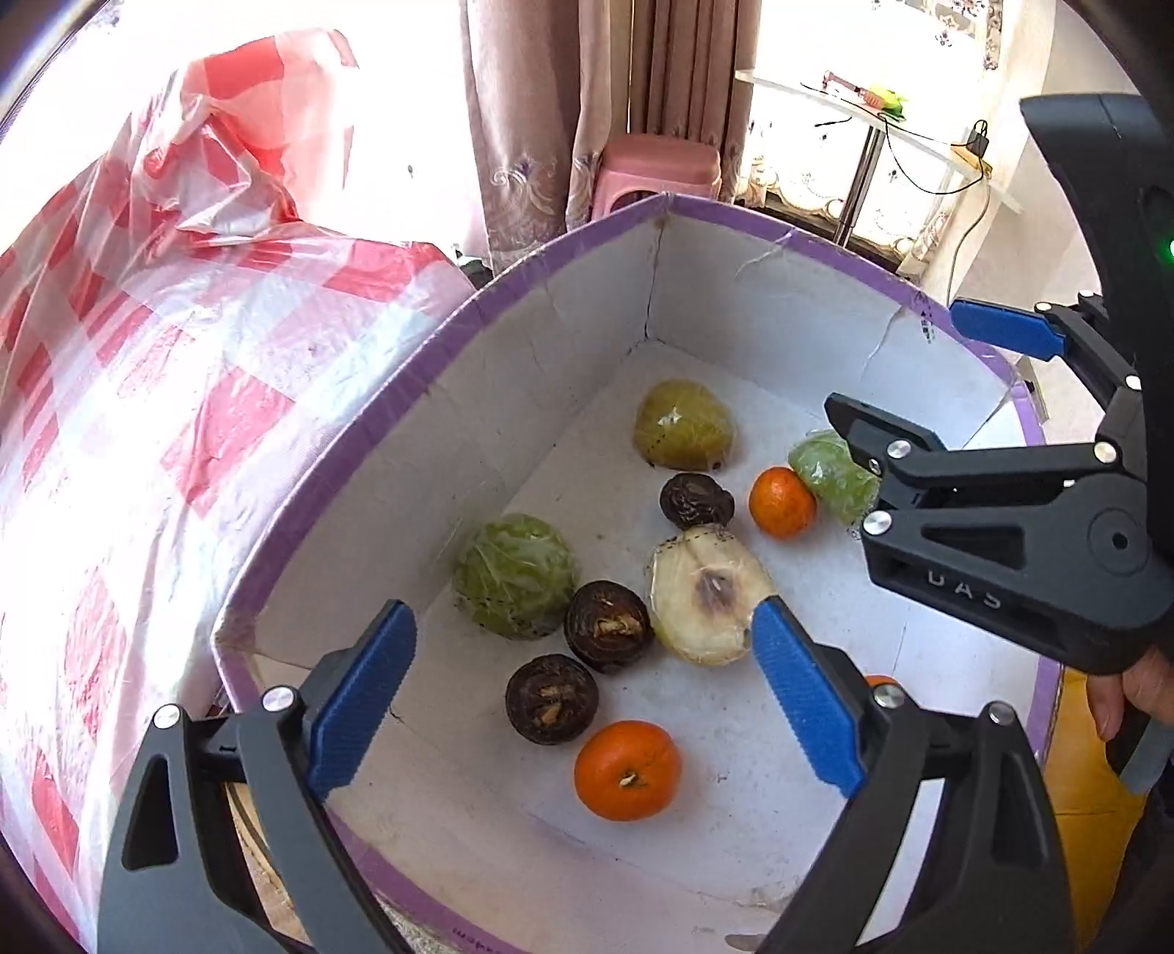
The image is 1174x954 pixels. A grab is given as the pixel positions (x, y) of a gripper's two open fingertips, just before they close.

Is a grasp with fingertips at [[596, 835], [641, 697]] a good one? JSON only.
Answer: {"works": true}

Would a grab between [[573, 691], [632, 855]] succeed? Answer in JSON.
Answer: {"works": false, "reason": "blocked"}

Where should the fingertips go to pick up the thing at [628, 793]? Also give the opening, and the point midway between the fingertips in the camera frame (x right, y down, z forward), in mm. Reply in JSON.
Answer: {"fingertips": [[569, 819], [679, 715]], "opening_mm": 68, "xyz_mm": [18, 124, 168]}

